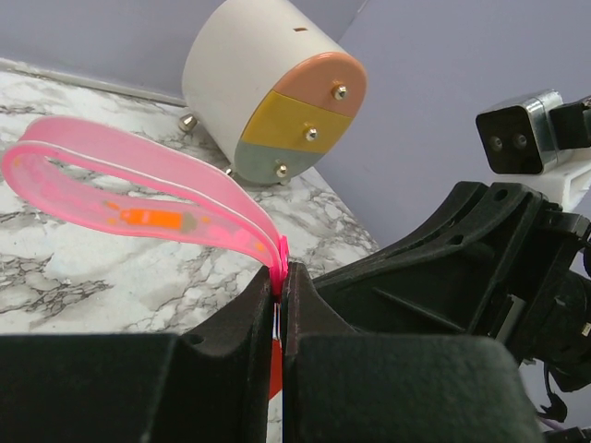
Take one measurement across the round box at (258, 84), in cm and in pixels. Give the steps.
Physical size ≈ 27.1 cm
Edges: (199, 33), (331, 147)
Apparent size = √((331 - 199)² + (147 - 33)²) = 174 px
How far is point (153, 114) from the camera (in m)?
0.578
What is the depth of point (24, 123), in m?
0.403
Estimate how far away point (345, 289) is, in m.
0.175
